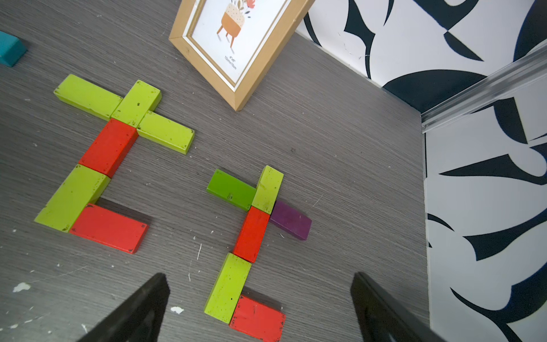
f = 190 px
**Compute the up-down displacement of the lime green rectangular block seen at (223, 298) from the gripper's pointing axis in the gripper's frame.
A: 11.9 cm down
B: 11.9 cm up**
A: 11.9 cm down

**Give the lateral move that would center the gripper on the lime green rectangular block seen at (223, 298).
A: 4.5 cm to the left
B: 4.5 cm to the right**
A: 4.5 cm to the left

**can u tell if the purple block seen at (285, 216) is left or right of gripper
A: left
B: right**
B: right

**how much further does the gripper need to advance to be level with the lime green rectangular block seen at (223, 298)
A: 3.4 cm
B: 6.6 cm**
B: 6.6 cm

